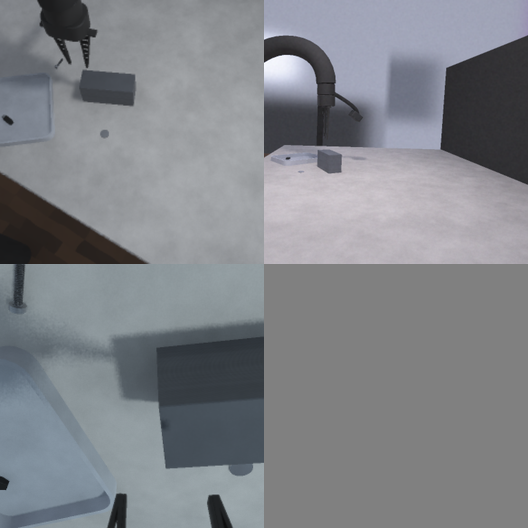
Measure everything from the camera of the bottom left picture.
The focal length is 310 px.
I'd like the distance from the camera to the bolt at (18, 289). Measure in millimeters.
164 mm
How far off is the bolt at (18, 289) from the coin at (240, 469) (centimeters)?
20.1 cm
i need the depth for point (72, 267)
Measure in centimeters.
16.2 cm
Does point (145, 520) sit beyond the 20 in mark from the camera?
no
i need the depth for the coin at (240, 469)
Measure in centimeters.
24.2 cm
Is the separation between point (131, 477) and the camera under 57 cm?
yes
